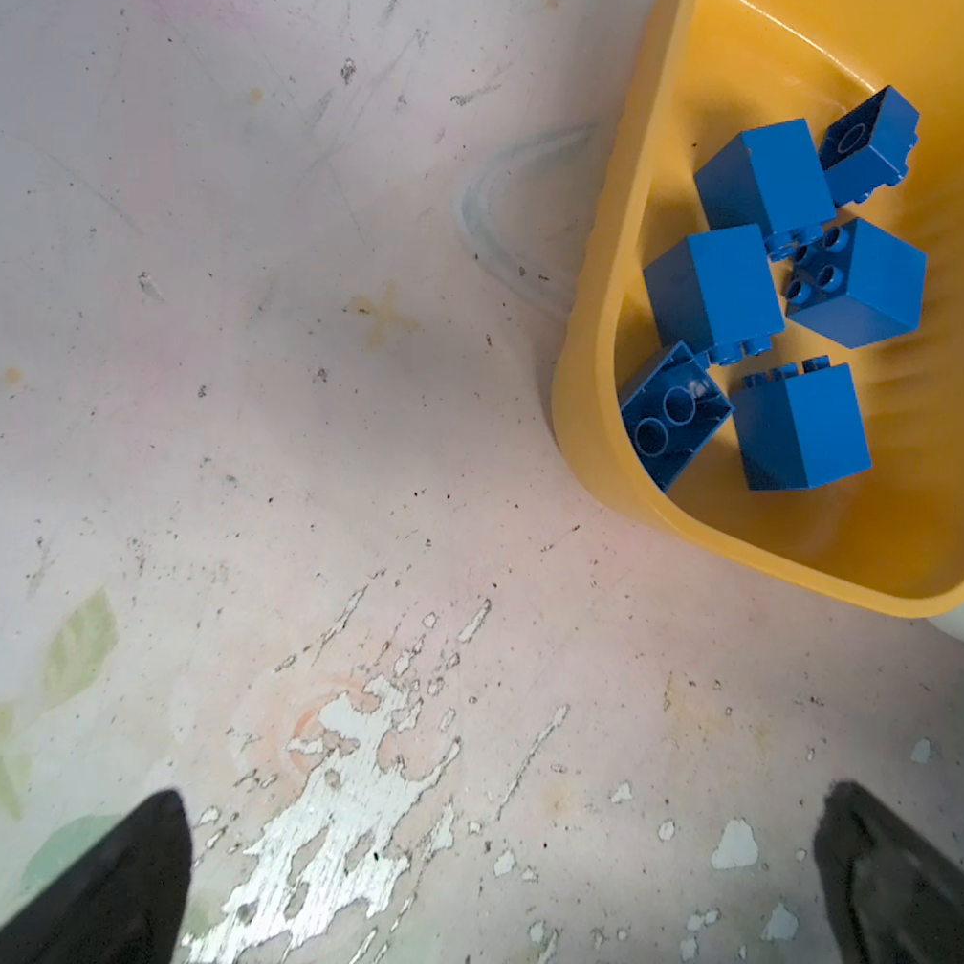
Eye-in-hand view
### To get the blue block at (802, 435) out of the picture by the longest sideways route, do I slide it left or right?
Left.

### After spinning the image half a turn, is the blue brick at (860, 276) on the left-hand side?
Yes.

### Which of the image's two halves, left or right, should you print if you want the blue block at (802, 435) out of the print?
Left.

